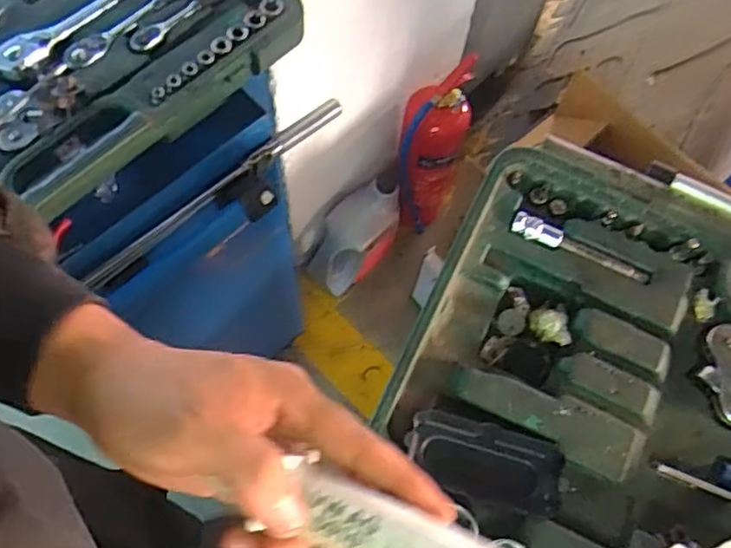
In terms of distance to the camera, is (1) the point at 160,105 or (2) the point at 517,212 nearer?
(2) the point at 517,212

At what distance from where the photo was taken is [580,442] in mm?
470

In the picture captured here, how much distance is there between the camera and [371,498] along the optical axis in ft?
0.910

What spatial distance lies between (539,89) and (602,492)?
1567 millimetres

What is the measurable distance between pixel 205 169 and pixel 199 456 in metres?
0.475

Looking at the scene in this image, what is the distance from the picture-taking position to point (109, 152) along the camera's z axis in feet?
1.949

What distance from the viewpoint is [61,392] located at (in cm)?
29.9

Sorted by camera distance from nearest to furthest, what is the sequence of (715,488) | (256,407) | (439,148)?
(256,407) → (715,488) → (439,148)

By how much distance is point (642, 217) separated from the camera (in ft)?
1.744

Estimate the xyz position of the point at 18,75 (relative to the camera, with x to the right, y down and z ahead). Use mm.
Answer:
(-339, -194, 636)

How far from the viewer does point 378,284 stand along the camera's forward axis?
5.345 ft

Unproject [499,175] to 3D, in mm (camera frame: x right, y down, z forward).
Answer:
(110, -81, 538)

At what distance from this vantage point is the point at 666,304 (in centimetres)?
51.2

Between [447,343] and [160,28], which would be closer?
[447,343]

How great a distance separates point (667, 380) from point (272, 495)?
0.361 m

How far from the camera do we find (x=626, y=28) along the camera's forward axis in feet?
5.686

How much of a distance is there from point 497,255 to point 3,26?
548mm

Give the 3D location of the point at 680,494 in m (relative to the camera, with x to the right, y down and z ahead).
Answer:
(0.230, 0.161, 0.475)

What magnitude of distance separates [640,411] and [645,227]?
0.150 metres

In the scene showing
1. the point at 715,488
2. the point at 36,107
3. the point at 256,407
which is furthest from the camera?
the point at 36,107

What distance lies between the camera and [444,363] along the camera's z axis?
0.499 meters

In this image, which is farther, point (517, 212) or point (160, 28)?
point (160, 28)

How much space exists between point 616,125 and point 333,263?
2.138ft
